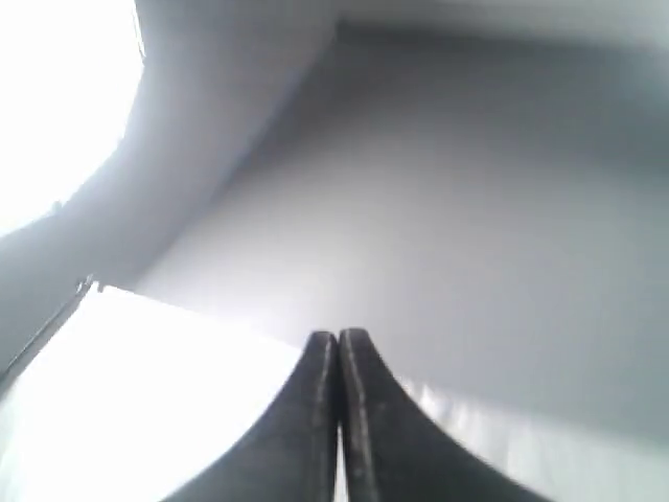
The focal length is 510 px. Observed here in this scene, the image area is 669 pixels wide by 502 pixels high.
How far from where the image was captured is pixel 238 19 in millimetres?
1487

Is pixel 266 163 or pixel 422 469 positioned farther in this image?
pixel 266 163

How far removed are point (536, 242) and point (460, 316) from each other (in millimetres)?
189

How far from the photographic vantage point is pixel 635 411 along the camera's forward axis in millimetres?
696

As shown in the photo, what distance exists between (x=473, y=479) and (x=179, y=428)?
3.014ft

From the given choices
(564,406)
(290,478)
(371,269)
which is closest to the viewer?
(290,478)

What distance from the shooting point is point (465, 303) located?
832 mm

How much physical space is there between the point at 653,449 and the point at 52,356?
1.092 m

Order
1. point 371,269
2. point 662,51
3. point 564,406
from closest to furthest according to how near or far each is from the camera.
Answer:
point 564,406 < point 371,269 < point 662,51

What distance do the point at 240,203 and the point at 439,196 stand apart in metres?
0.409

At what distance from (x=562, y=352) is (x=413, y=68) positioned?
73.5 cm

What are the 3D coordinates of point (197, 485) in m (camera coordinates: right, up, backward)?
(-0.017, -0.031, -0.063)

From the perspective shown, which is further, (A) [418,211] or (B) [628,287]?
(A) [418,211]

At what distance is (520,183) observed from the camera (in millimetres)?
952

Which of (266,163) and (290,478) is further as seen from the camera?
(266,163)

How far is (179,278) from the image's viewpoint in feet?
3.294

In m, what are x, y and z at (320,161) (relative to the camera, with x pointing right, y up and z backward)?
(-0.027, 0.143, -1.092)

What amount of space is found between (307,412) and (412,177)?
0.951 meters

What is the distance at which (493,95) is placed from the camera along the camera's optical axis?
43.60 inches

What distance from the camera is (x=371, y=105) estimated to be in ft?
3.826

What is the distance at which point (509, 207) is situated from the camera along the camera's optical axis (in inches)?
36.37

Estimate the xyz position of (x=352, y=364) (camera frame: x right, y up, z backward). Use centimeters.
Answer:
(0.4, -2.6, -9.7)

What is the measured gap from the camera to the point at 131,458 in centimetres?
90.1
